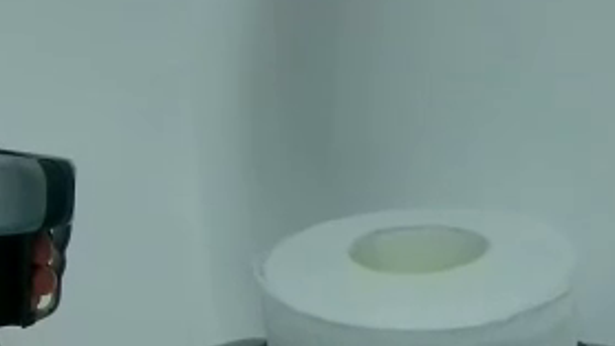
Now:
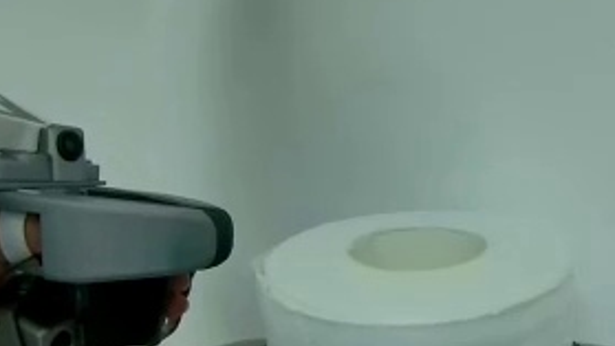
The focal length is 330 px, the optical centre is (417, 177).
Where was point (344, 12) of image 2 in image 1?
out of view
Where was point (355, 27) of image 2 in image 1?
out of view
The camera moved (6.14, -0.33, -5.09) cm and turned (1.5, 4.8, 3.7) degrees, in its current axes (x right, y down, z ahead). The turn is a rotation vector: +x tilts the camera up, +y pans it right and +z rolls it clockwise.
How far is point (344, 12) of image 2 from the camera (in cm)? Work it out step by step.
In image 1: out of view, so can't triangulate
Depth by eye ≈ 17.9 cm
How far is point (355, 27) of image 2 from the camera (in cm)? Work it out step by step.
In image 1: out of view, so can't triangulate
Depth by eye ≈ 17.5 cm
